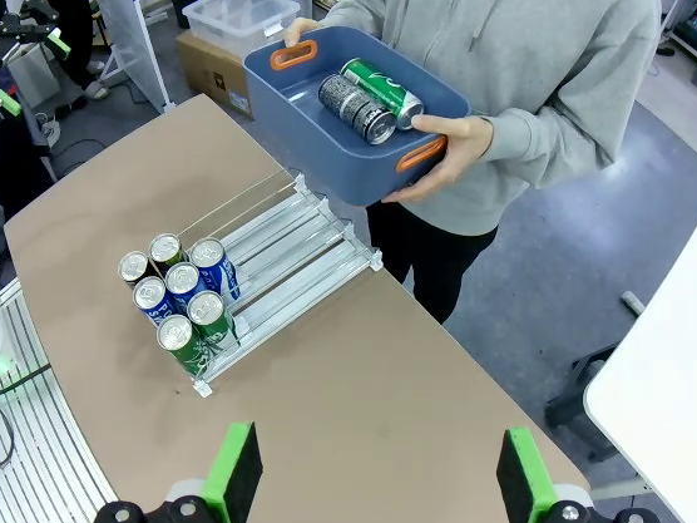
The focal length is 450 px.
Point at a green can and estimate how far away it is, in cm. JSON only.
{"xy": [178, 338], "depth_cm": 57.0}
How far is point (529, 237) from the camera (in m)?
1.941
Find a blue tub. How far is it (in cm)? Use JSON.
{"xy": [360, 171], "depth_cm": 50.5}
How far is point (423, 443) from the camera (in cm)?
67.2
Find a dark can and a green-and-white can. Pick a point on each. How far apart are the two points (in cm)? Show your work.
Dark can: pixel (360, 110), depth ~ 55.6 cm
Green-and-white can: pixel (209, 315), depth ~ 58.8 cm
Difference across the image ~ 33.9 cm
Depth difference = 58.8 - 55.6 = 3.2 cm
Straight-line distance = sqrt(difference across the image**2 + depth difference**2) = sqrt(33.9**2 + 3.2**2) = 34.1 cm
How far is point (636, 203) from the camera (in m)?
2.109
